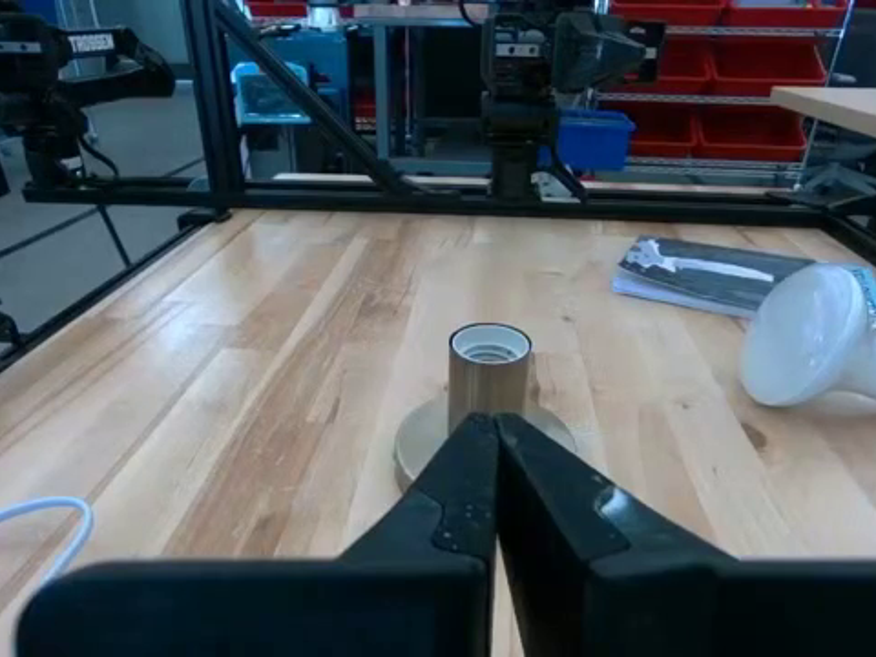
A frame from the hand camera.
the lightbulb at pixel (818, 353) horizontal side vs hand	Right
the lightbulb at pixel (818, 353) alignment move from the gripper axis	Right 20.6 centimeters, then down 7.3 centimeters
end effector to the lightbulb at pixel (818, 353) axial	21.1 centimeters
